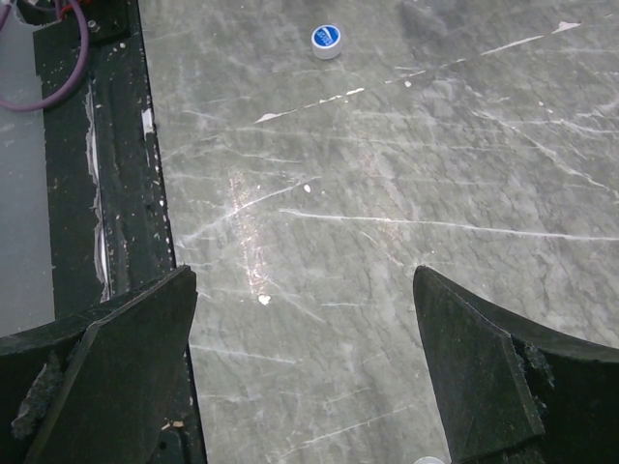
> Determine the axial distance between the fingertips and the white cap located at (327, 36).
Around 12.1 in to go.
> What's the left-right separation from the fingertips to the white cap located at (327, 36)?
Probably 0.5 in to the right.
